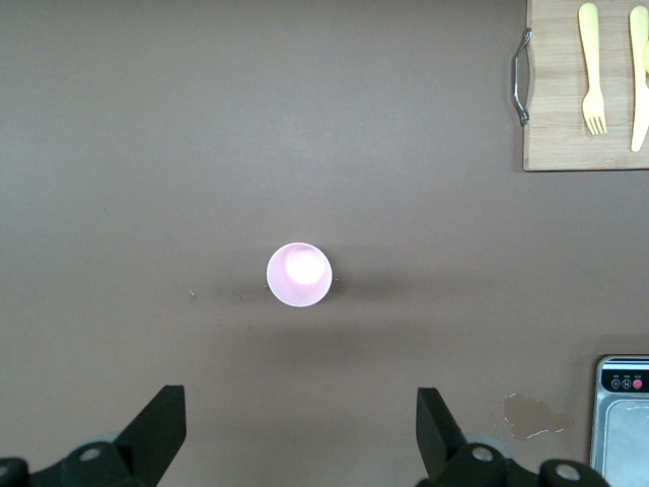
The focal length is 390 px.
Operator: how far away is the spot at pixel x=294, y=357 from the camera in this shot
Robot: 0.555 m
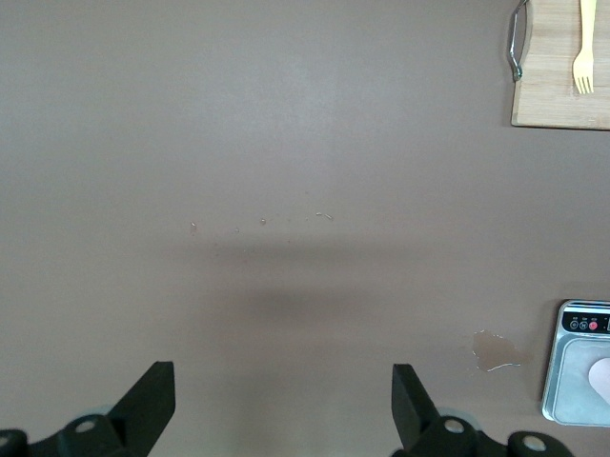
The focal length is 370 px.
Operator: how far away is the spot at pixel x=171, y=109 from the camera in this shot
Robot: 0.515 m
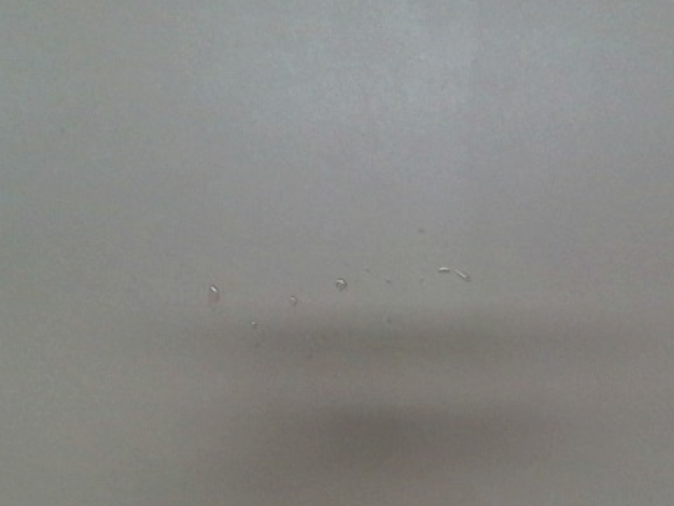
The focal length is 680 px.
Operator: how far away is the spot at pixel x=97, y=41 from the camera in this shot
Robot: 0.552 m
